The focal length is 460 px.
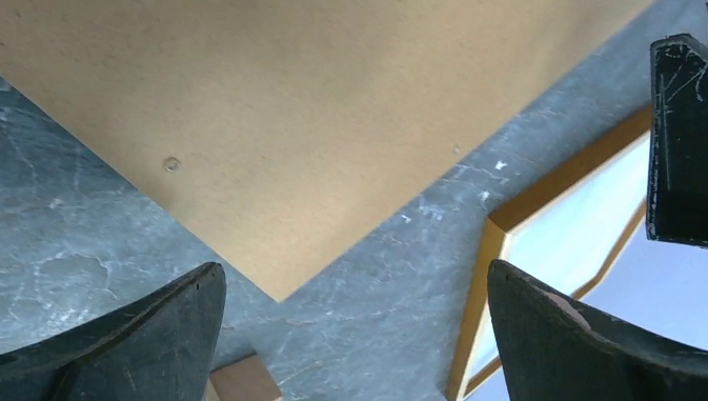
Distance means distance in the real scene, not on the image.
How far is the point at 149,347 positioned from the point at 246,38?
0.291ft

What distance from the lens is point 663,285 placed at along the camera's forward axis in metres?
0.75

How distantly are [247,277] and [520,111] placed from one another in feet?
0.57

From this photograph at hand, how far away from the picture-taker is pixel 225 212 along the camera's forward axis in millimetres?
168

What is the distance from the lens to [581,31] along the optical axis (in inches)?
9.48

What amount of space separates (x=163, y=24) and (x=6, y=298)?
9.9cm

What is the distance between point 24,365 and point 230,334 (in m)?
0.17

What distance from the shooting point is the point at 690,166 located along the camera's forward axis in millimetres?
181

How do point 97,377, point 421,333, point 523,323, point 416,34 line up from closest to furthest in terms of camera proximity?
point 97,377 → point 523,323 → point 416,34 → point 421,333

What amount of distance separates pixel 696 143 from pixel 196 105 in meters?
0.19

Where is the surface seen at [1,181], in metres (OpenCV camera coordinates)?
(-0.093, -0.005, 0.120)

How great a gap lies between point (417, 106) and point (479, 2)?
0.05 meters

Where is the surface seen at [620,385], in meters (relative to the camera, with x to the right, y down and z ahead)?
(0.043, 0.030, 0.071)

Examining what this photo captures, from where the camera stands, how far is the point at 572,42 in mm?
243

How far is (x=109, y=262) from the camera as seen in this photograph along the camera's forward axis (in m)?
0.16

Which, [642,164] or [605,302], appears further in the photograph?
[605,302]

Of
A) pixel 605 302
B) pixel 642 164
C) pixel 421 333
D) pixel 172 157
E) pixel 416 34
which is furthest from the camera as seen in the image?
pixel 605 302

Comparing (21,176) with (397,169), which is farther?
(397,169)

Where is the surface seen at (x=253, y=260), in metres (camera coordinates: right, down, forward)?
(-0.043, 0.026, 0.193)

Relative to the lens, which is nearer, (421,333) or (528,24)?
(528,24)

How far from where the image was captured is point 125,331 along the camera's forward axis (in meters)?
0.09

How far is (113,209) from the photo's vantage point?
14.4 cm

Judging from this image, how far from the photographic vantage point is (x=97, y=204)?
140 millimetres
